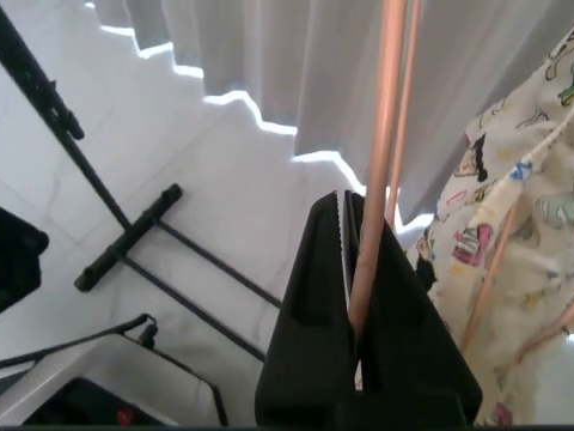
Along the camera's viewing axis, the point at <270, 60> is 114.8cm out.
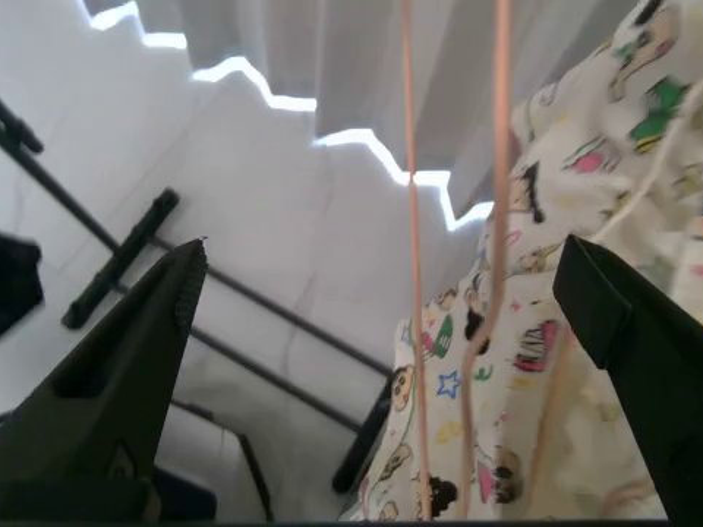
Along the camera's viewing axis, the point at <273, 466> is 103.3cm out.
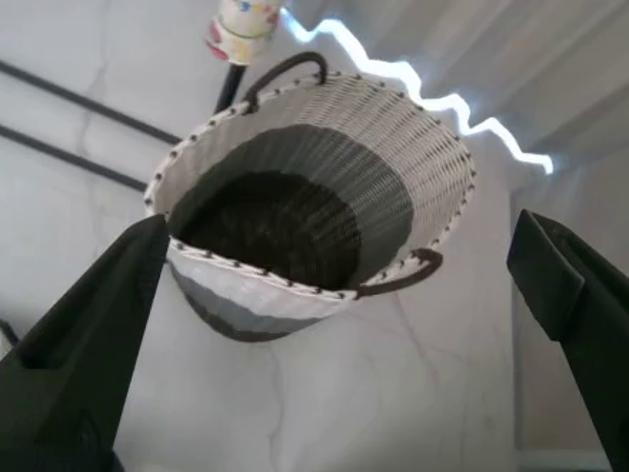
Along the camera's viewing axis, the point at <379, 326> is 108.5cm out.
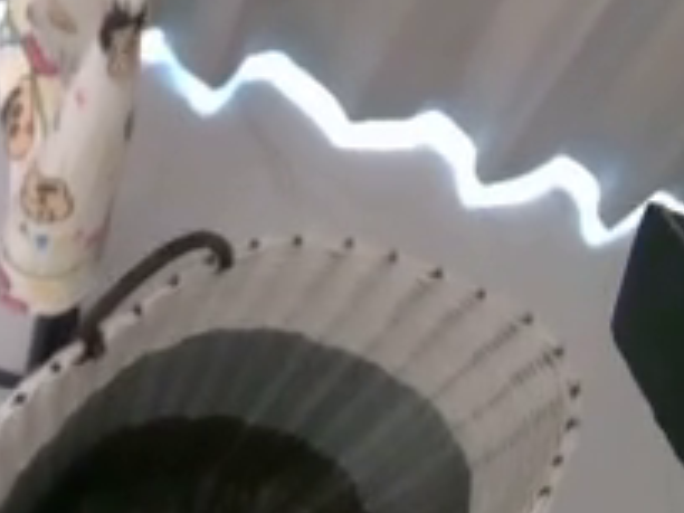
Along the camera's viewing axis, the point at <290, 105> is 152.6cm out.
